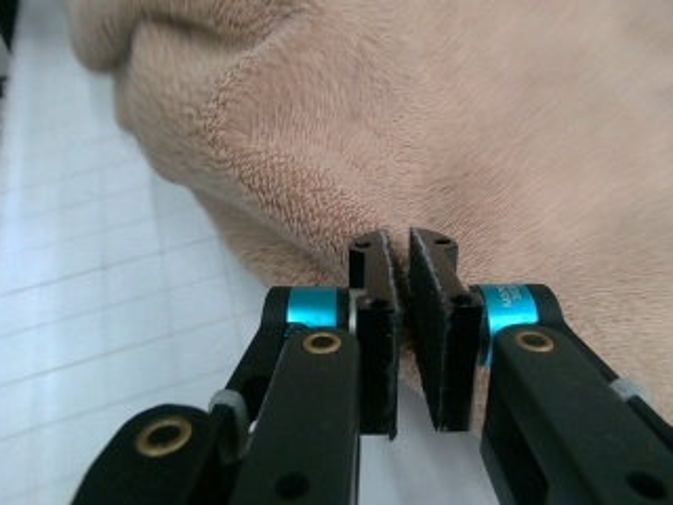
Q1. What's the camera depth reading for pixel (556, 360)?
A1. 2.5 inches

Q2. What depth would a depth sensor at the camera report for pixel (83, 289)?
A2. 7.0 inches

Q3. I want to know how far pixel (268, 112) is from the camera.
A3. 5.7 inches

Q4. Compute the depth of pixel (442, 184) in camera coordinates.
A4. 6.7 inches

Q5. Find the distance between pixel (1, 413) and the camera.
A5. 6.0 inches

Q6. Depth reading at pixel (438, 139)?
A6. 7.1 inches

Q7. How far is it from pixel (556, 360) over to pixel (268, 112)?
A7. 4.5 inches

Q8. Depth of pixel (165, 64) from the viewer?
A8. 5.5 inches

